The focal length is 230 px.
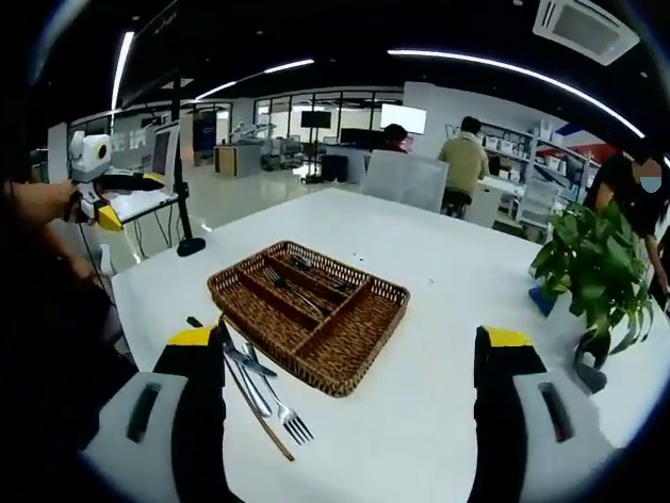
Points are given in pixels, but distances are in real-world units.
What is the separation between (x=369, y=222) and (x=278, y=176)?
472.1 centimetres

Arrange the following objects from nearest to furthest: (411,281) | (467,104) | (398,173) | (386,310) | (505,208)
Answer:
(386,310), (411,281), (398,173), (505,208), (467,104)

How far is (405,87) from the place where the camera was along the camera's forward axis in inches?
160.80

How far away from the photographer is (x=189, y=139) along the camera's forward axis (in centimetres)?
466.0

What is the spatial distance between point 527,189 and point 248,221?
251.3 centimetres

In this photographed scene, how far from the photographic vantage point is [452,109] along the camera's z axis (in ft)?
12.325

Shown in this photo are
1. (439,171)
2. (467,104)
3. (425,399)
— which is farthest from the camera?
(467,104)

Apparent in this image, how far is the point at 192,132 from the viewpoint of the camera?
4655 mm

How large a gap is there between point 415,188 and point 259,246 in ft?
2.730

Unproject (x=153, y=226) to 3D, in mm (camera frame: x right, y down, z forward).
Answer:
(-2629, -295, 2470)

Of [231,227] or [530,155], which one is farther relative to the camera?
[530,155]

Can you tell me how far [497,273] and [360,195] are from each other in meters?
0.809

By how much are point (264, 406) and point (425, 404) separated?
0.239 metres

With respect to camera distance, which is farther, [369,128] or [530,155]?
[369,128]

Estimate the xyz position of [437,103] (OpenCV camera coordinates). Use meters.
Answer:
(2.289, -3.294, 3.895)

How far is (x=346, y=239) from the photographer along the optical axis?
72.9cm

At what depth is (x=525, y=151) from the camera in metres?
3.066

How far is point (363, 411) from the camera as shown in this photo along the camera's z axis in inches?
10.46

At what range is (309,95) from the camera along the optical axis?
4.925 metres

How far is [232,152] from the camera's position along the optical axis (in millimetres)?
4464

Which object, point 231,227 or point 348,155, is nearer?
point 231,227

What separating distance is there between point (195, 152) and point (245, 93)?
2.244 metres

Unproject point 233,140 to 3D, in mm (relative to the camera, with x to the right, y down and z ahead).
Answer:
(-2729, -2888, 5026)
